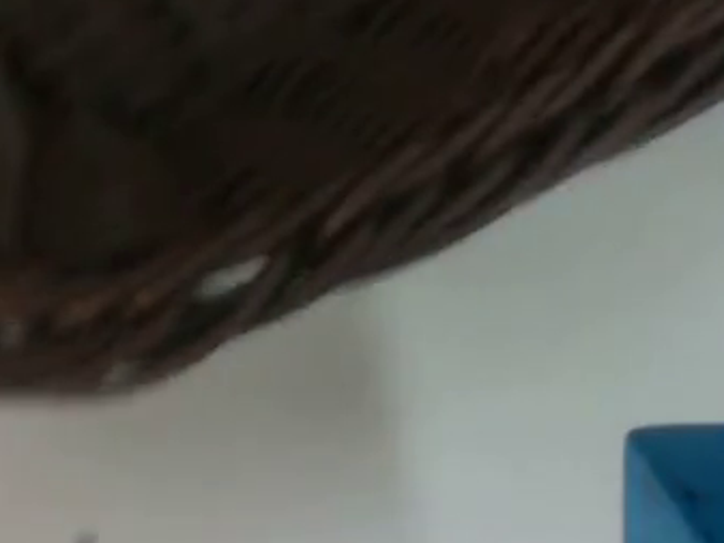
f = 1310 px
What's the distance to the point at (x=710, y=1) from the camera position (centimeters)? 19
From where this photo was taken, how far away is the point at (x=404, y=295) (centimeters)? 24
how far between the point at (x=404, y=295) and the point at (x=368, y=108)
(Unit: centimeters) 6
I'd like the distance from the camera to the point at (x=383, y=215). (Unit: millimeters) 178
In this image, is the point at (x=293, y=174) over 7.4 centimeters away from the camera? yep
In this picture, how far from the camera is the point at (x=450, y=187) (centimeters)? 18
